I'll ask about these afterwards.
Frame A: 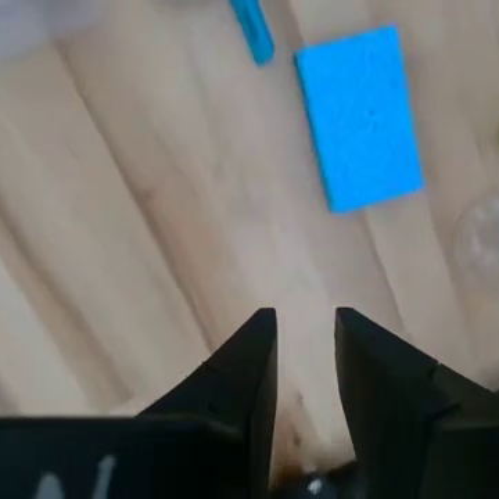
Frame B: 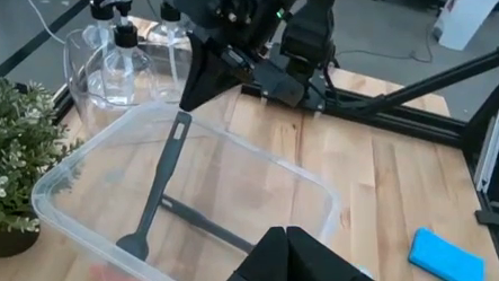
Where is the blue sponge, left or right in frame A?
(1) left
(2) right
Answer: (2) right
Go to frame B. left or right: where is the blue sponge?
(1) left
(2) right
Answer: (2) right
